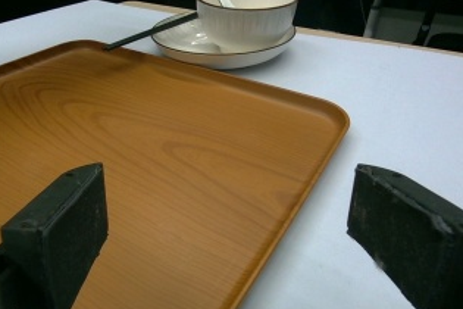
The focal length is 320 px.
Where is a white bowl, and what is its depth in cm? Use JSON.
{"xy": [243, 28], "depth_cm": 33.7}
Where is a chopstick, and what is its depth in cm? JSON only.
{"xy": [182, 19], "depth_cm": 41.6}
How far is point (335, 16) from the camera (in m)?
1.543
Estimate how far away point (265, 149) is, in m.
0.254
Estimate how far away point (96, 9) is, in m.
0.618
